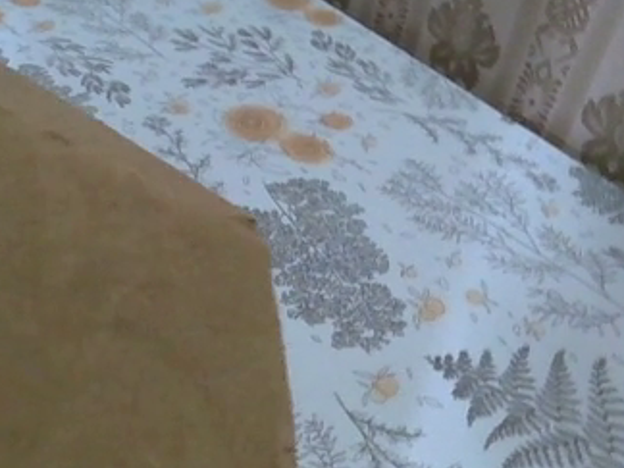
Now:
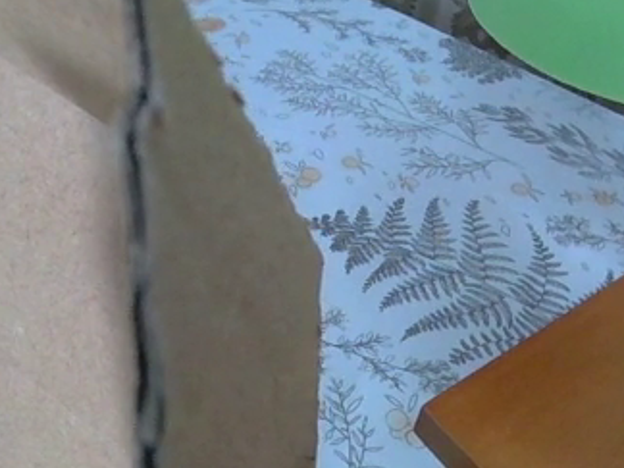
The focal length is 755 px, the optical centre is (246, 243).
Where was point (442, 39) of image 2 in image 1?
[572, 167]
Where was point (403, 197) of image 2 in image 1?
[528, 345]
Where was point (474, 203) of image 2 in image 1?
[601, 361]
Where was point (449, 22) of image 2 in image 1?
[580, 148]
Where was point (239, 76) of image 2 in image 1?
[366, 184]
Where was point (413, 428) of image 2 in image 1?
out of view
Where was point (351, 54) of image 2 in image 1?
[479, 173]
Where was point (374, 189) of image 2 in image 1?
[499, 332]
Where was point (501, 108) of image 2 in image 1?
out of view
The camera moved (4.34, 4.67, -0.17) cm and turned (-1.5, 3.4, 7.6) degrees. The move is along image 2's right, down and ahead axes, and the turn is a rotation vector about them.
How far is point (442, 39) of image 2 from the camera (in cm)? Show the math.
Same point in image 1: (572, 167)
Lens distortion: small
Corrected for the turn = (572, 167) rotated by (1.5, -3.4, -7.6) degrees = (507, 110)
Disparity in y = 110 - 39 = 71 px
Pixels from centre = 110 - 243 = -133 px
Depth = (focal length · move down - pixels from centre · move ahead) / disparity = (755 · 4.67 - (-133) · (-0.17)) / 71 = (3525.85 - 22.61) / 71 = 3503.24 / 71 = 49.3 cm
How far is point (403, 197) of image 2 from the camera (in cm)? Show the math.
Same point in image 1: (528, 345)
Lens distortion: small
Corrected for the turn = (528, 345) rotated by (1.5, -3.4, -7.6) degrees = (487, 289)
Disparity in y = 289 - 197 = 92 px
Pixels from centre = 289 - 243 = 46 px
Depth = (focal length · move down - pixels from centre · move ahead) / disparity = (755 · 4.67 - 46 · (-0.17)) / 92 = (3525.85 - (-7.82)) / 92 = 3533.67 / 92 = 38.4 cm
